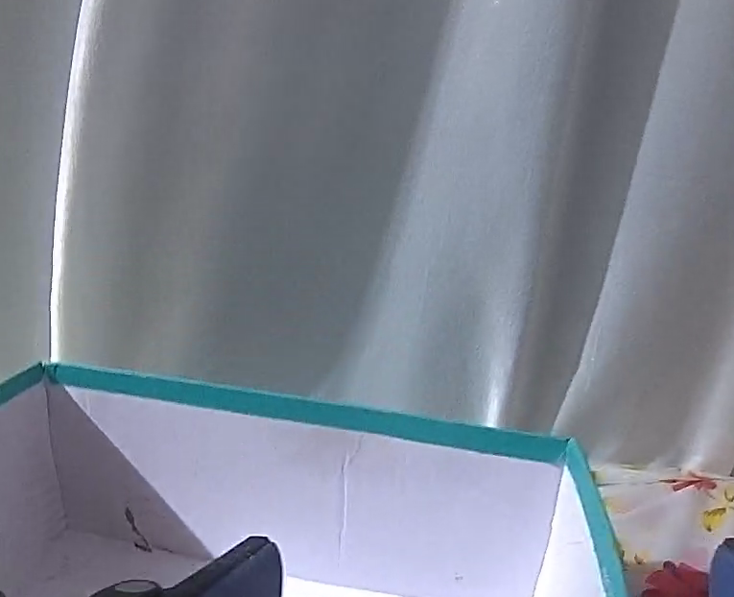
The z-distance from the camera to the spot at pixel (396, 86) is 40.7 centimeters.
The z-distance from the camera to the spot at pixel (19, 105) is 39.7 centimeters.
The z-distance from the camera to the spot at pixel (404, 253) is 43.9 centimeters.
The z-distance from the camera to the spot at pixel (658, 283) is 43.1 centimeters.
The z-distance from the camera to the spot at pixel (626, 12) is 38.3 centimeters.
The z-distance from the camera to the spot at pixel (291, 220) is 43.1 centimeters.
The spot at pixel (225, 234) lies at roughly 42.8 centimeters from the camera.
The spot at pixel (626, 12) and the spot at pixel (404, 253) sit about 20.0 centimeters from each other.
